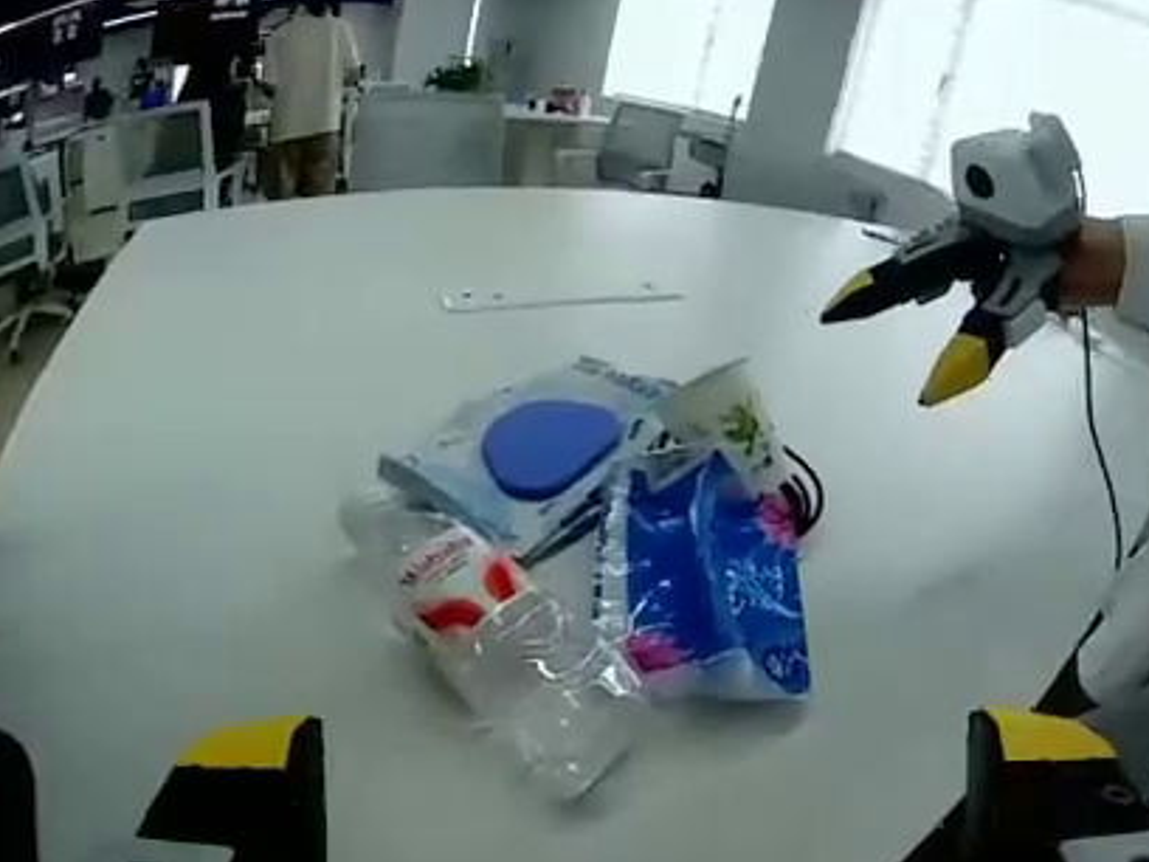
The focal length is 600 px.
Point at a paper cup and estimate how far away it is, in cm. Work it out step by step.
Pixel: (719, 412)
Endpoints: (699, 378), (743, 482)
Size in the image = √((743 - 699)² + (482 - 378)²) = 113 px
Actual size ≈ 6.7 cm
Depth = focal length × actual size / size in the image = 600 × 6.7 / 113 = 35.6 cm
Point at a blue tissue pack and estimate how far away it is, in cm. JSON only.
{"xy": [699, 592], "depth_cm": 27.1}
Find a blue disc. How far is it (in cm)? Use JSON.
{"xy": [544, 446], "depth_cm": 37.9}
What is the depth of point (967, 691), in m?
0.291
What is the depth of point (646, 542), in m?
0.309
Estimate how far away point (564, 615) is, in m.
0.231
